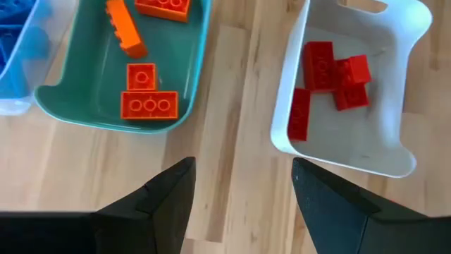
So how far away from us is the orange two-by-four studded block near (146, 105) in this picture, in mm?
=> Roughly 258 millimeters.
Need to know how long the orange two-by-four studded block near (146, 105) is before moving on. Use mm.
=> 63 millimeters, roughly.
